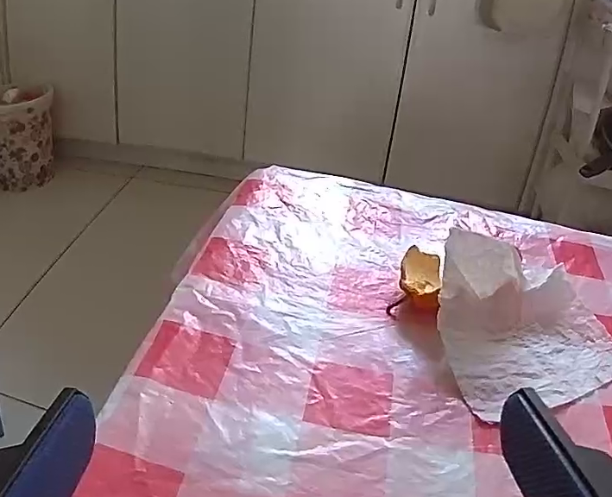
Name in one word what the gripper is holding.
Nothing
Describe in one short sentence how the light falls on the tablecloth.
Bright light glares off the far part of the shiny tablecloth.
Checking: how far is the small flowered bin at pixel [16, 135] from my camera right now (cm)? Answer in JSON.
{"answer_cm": 122.3}
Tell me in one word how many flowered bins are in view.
One
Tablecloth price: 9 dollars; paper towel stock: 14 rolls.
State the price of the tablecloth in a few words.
9 dollars
